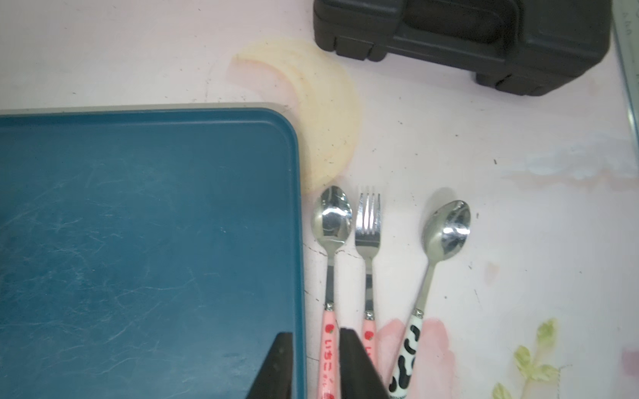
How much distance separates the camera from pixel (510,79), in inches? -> Around 9.4 in
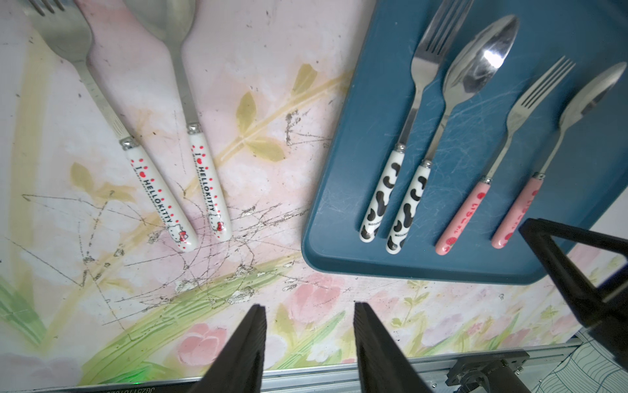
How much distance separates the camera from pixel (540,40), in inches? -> Around 6.7 in
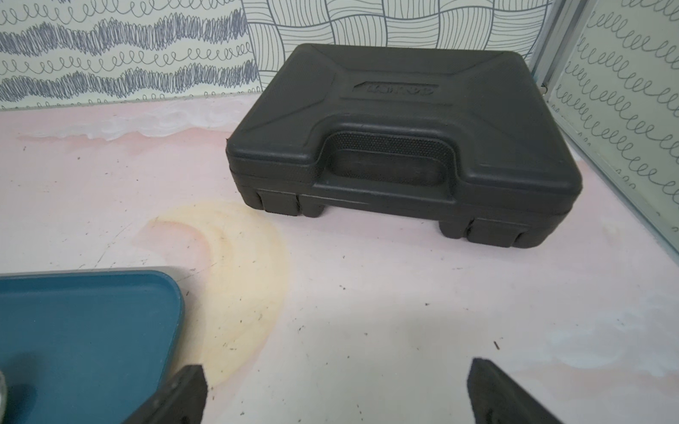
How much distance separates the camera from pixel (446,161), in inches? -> Around 8.3 in
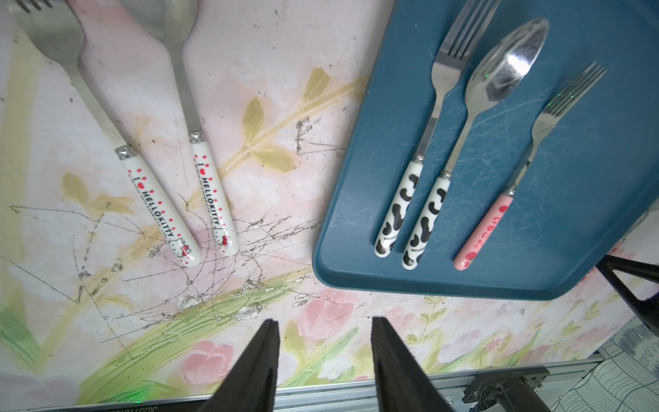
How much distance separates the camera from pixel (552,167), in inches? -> Around 8.4 in
